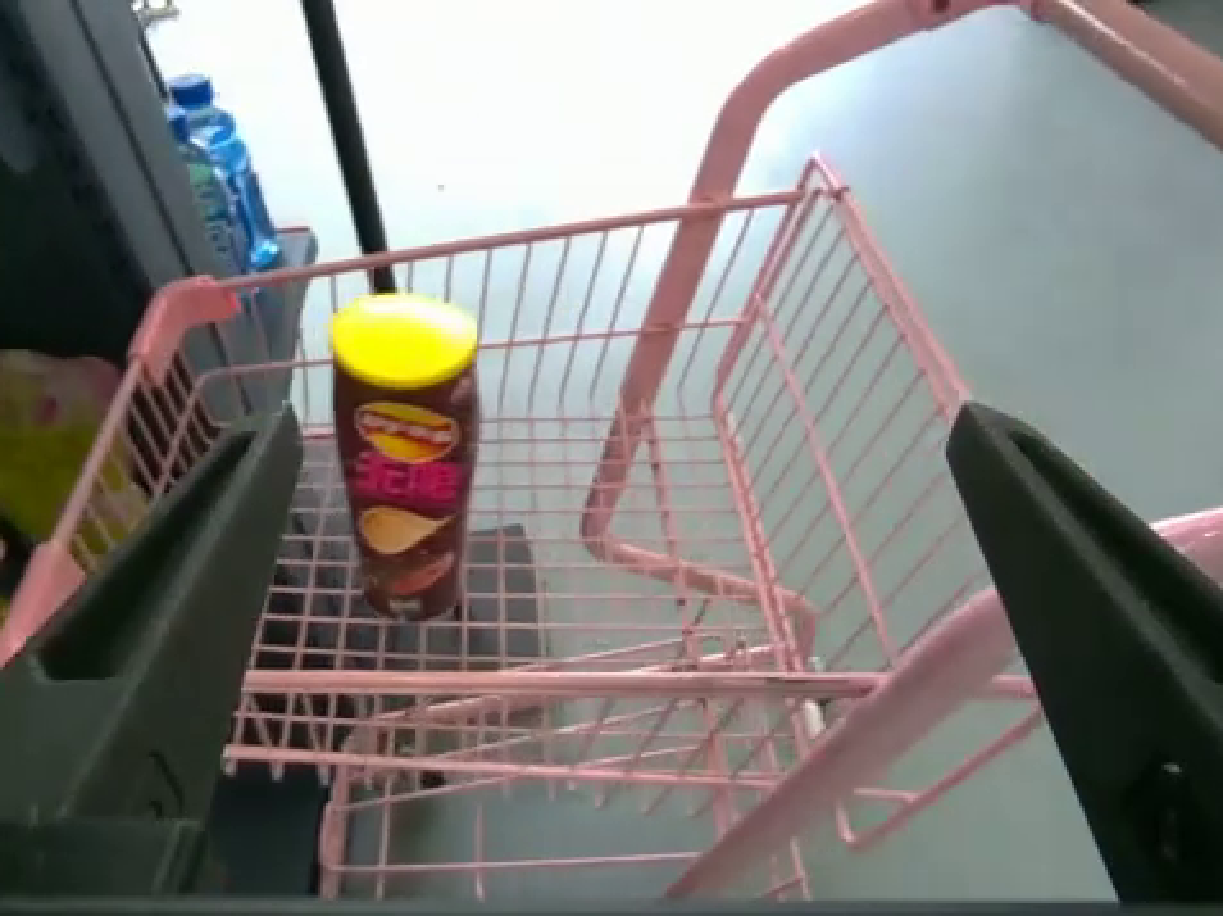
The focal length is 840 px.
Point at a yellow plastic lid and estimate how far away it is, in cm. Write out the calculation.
Pixel: (401, 334)
Endpoints: (332, 341), (475, 341)
Size in the image = 475 - 332 = 143 px
Real size: about 5.9 cm
Depth = focal length * real size / size in the image = 840 * 5.9 / 143 = 34.7 cm
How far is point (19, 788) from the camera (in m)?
0.065
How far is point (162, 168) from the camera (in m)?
0.513
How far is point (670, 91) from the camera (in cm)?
207.7
